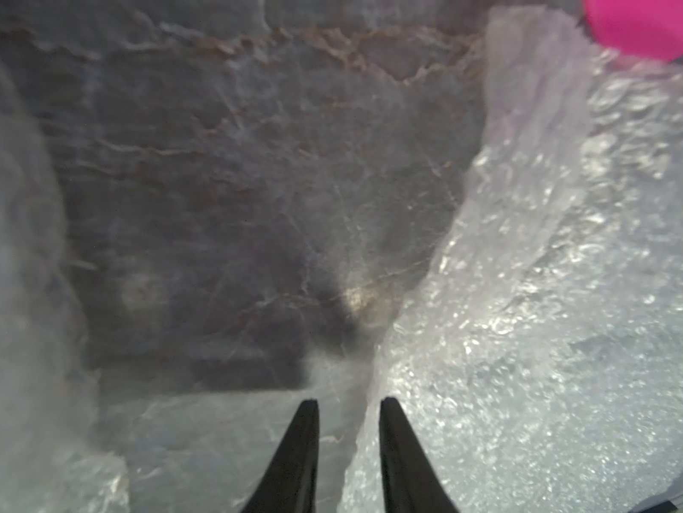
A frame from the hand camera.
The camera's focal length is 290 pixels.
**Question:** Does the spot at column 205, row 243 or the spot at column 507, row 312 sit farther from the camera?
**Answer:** the spot at column 507, row 312

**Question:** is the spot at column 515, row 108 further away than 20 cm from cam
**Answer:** nope

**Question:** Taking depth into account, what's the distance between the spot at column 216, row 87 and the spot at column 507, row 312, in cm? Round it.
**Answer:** 12 cm

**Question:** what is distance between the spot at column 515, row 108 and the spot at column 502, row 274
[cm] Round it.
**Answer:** 5 cm

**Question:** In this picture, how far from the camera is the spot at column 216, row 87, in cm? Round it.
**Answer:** 6 cm

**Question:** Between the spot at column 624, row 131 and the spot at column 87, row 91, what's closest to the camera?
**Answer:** the spot at column 87, row 91

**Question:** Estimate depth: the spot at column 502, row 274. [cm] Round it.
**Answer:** 11 cm

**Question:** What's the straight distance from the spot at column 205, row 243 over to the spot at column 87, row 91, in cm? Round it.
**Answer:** 4 cm

